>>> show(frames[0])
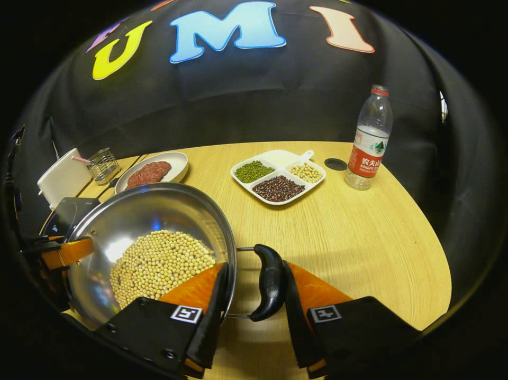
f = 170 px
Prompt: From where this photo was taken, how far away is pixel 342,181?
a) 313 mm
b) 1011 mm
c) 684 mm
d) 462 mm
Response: a

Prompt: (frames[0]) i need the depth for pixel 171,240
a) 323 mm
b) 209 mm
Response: b

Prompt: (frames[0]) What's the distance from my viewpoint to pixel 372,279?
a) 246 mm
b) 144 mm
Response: b

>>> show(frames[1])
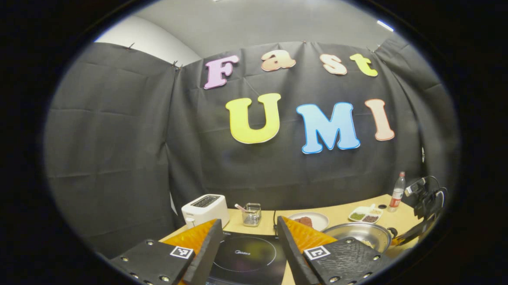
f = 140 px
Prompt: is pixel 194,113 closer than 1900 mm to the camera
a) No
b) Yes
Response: b

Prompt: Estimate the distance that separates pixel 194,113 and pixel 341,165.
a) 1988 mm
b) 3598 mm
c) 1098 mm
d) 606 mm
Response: c

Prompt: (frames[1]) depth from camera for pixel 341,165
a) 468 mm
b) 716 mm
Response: b

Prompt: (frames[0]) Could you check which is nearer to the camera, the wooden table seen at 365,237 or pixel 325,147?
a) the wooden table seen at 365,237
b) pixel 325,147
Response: a

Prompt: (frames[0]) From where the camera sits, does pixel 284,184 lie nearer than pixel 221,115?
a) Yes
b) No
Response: a

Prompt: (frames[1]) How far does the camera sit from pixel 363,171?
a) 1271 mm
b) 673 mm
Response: b

